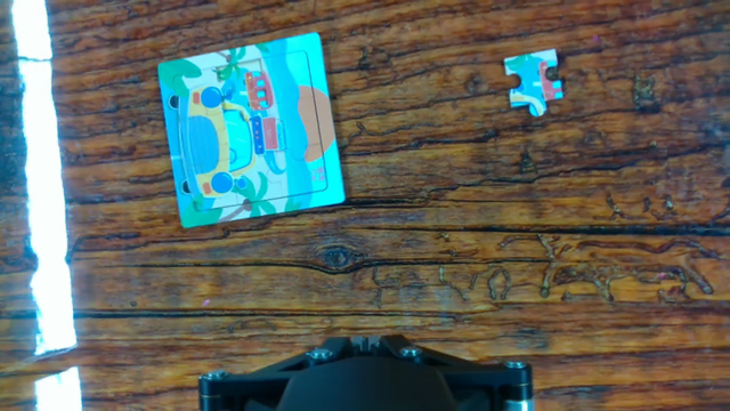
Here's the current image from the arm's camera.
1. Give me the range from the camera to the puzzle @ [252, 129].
0.453 m
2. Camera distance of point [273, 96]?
0.451 m
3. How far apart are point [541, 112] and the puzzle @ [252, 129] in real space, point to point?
0.246 m
